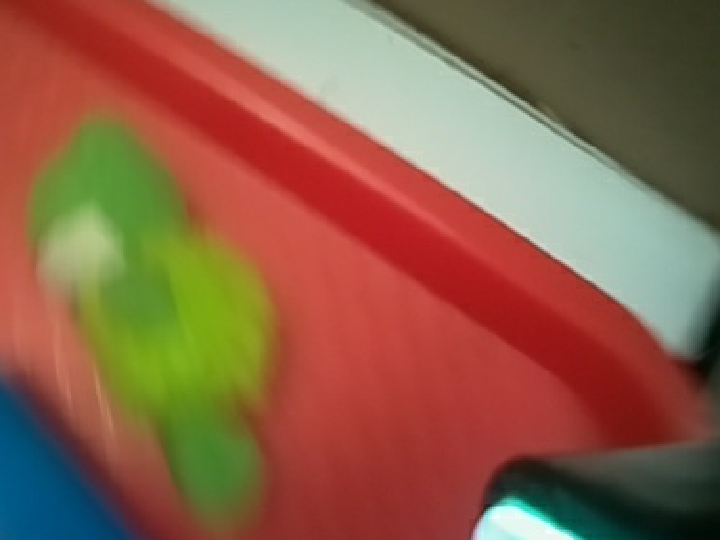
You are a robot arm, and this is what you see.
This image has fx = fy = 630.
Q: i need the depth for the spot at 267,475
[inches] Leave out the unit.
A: 5.4
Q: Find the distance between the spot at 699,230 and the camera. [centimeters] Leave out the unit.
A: 18.0
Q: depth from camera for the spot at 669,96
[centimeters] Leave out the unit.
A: 15.8
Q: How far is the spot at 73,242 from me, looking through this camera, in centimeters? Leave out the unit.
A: 13.2
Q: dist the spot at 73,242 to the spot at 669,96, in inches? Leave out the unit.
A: 5.5
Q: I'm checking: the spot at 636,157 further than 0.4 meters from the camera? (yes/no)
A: No.
